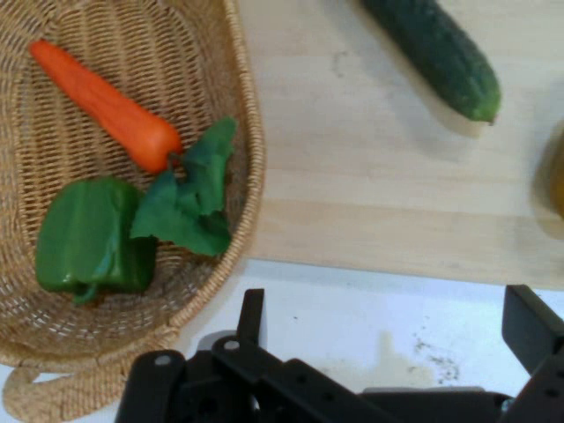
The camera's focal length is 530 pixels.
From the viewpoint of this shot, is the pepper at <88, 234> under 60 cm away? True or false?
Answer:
true
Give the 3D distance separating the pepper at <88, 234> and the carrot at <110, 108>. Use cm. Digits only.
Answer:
10.6
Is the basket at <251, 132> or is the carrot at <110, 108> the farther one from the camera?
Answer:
carrot
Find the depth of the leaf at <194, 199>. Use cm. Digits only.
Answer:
37.1
